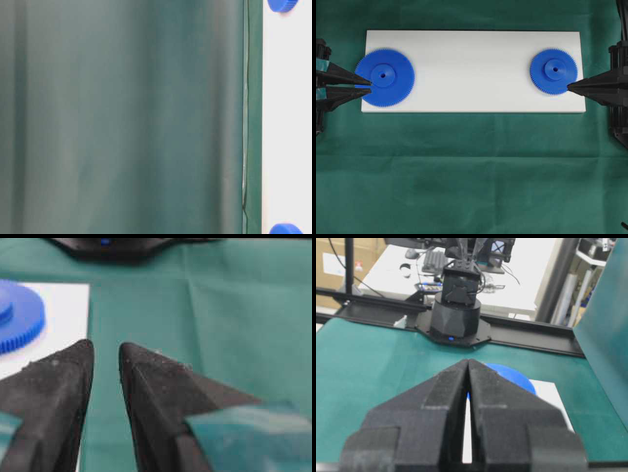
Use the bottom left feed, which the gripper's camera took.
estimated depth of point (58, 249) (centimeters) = 70
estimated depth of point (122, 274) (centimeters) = 67
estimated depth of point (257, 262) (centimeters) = 71
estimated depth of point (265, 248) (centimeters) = 73
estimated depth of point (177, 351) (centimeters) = 56
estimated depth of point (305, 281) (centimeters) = 69
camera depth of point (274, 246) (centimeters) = 73
